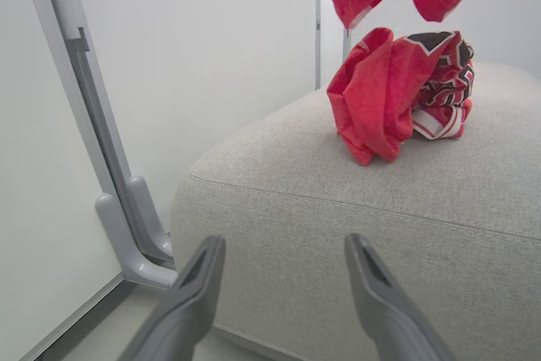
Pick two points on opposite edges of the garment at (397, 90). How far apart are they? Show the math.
Actual size ≈ 15.0 cm
Edges: (332, 109), (472, 70)
Size in the image = √((472 - 332)² + (109 - 70)²) = 145 px
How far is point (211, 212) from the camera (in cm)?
37.3
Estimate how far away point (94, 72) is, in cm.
51.5
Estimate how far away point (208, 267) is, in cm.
9.0
